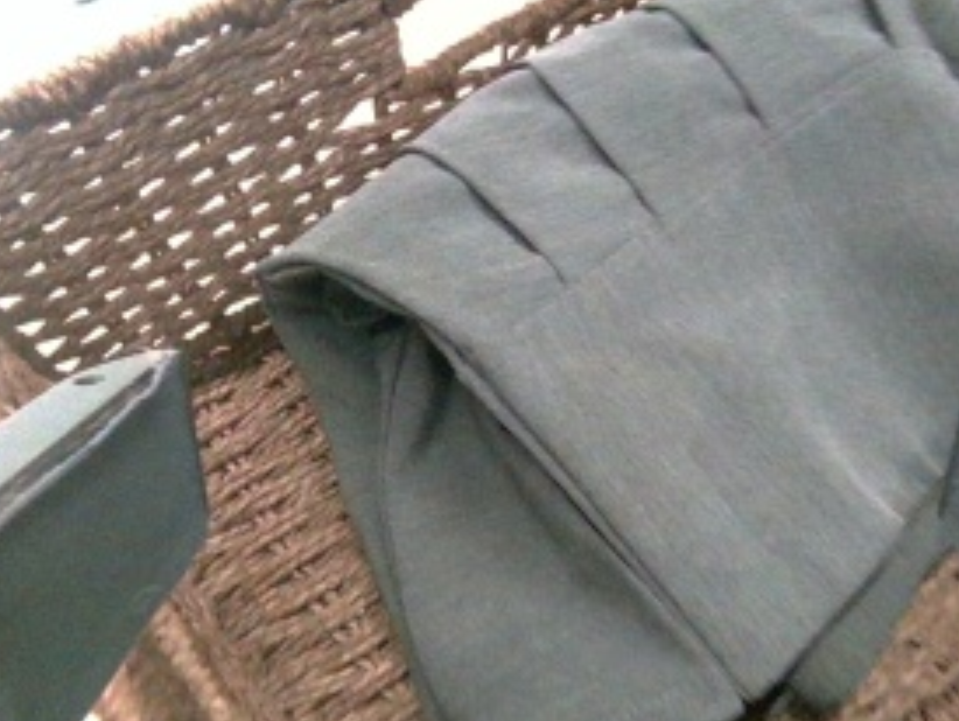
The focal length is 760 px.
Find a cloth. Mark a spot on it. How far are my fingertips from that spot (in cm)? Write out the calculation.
Where the fingertips would meet: pixel (593, 402), depth ≈ 11.2 cm
Cloth: pixel (642, 313), depth ≈ 22.4 cm
Forward = object depth - fingertip depth = 22.4 - 11.2 = 11.2 cm
Right of the fingertips ≈ 2.4 cm
Down from the fingertips ≈ -2.4 cm
Straight-line distance = √(forward² + right² + down²) = √(11.2² + 2.4² + (-2.4)²) = 11.7 cm
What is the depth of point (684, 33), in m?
0.256
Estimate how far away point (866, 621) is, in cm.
20.3
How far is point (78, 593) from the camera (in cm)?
7.0
